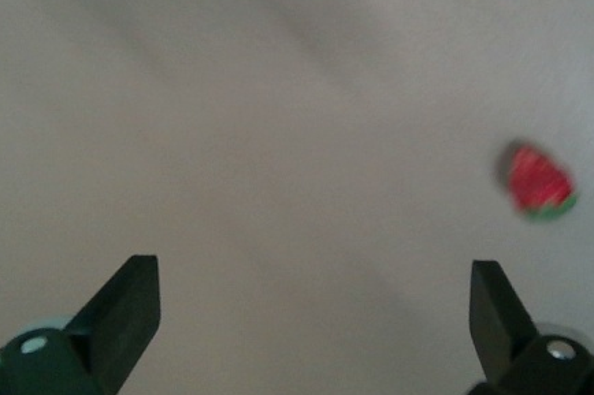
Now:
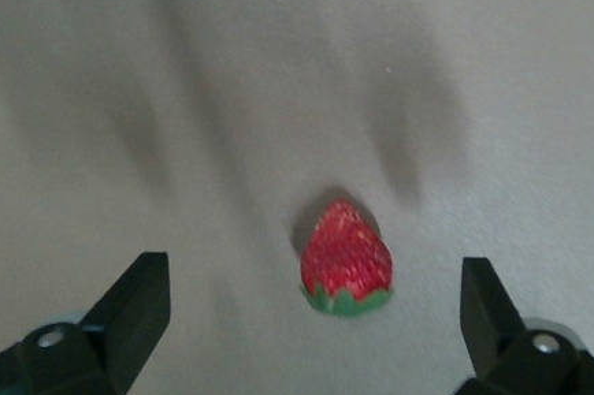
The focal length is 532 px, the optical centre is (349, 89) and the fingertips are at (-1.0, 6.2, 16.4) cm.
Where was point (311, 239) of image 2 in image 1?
[512, 176]
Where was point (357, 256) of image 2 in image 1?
[548, 177]
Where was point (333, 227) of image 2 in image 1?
[525, 165]
